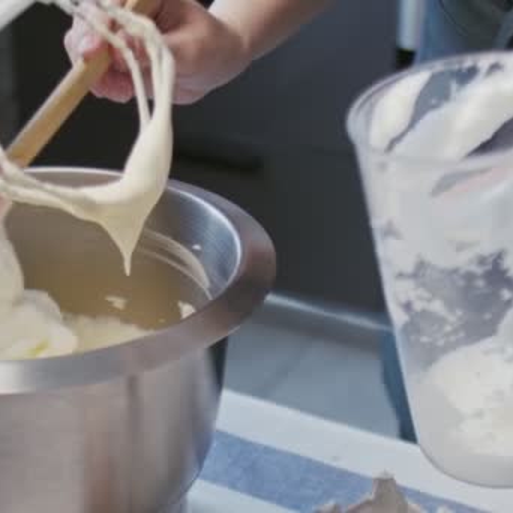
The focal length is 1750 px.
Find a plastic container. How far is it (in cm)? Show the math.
Location: (483, 255)
Edges: (468, 57), (504, 483)
Apparent size = sqrt((504 - 468)**2 + (483 - 57)**2) = 428 px
Actual size ~ 18.2 cm
Distance = focal length * actual size / apparent size = 1750 * 18.2 / 428 = 74.4 cm
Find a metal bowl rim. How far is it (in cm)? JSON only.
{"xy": [41, 371], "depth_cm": 76.0}
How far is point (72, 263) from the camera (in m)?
0.977
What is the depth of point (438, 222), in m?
0.714
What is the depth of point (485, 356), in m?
0.757
